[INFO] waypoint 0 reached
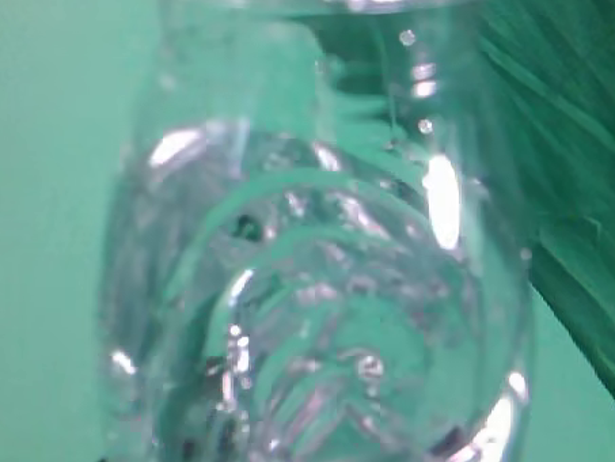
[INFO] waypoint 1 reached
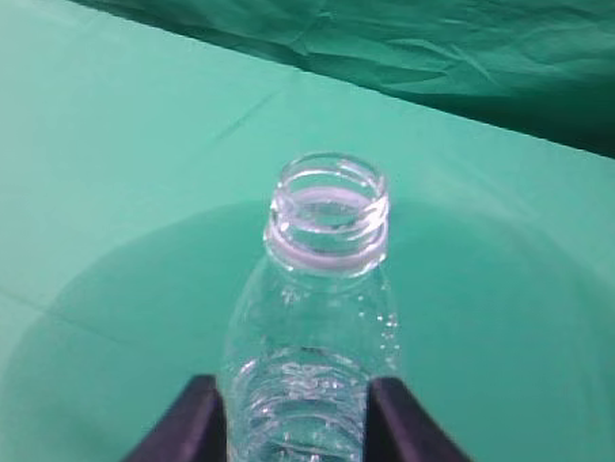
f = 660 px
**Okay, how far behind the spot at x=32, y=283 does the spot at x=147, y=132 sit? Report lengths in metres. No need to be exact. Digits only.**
0.14

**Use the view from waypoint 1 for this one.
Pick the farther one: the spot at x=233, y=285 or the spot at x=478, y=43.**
spot at x=478, y=43

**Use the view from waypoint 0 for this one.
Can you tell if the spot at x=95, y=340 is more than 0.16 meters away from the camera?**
Yes.

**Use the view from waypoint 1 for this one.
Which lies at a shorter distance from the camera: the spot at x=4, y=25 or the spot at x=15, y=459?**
spot at x=15, y=459

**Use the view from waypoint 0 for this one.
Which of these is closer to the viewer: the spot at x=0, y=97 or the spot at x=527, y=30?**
spot at x=0, y=97

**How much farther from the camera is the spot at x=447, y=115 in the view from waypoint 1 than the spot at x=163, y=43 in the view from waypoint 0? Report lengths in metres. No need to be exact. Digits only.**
0.18

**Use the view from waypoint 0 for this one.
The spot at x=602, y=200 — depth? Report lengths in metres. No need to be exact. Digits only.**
0.44

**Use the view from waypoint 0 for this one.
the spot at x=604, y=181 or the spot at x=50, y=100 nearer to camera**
spot at x=50, y=100

